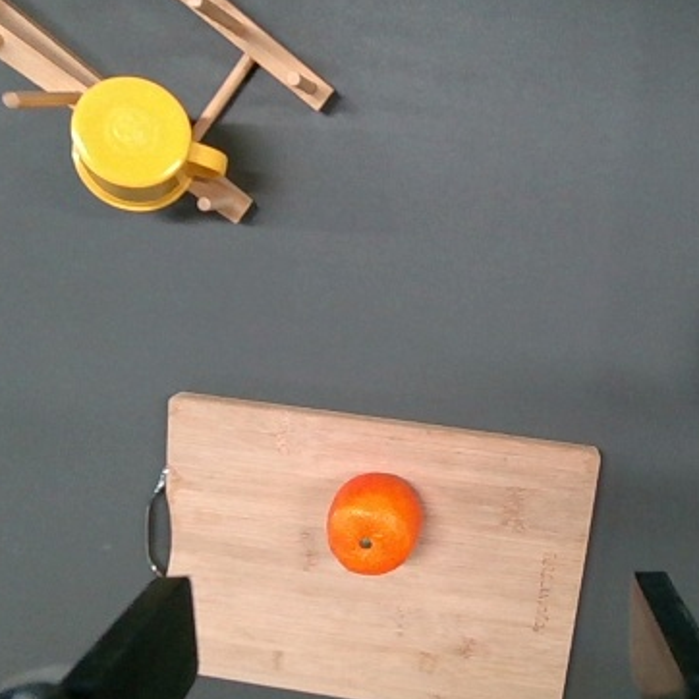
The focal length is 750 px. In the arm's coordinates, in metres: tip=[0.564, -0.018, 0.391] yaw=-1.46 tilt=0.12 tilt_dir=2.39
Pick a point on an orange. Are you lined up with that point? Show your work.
Orange: at (377, 510)
Where the gripper would land: (499, 335)
Offset right in the picture ~ -0.083 m
Offset up in the picture ~ -0.114 m
Picture right, in the arm's axes = (cos(yaw), sin(yaw)) = (cos(-1.46), sin(-1.46)) = (0.111, -0.994)
Picture up, in the arm's axes = (-sin(yaw), cos(yaw)) = (0.994, 0.111)
Move = offset right * picture right + offset up * picture up = -0.083 * (0.111, -0.994) + (-0.114) * (0.994, 0.111) = (-0.123, 0.070) m
New position = tip + move = (0.564, -0.018) + (-0.123, 0.070) = (0.441, 0.052) m
Distance to move = sqrt((-0.123)**2 + 0.070**2) = 0.142 m
Lined up (within 0.02 m)? 0.142 >= 0.02, so no
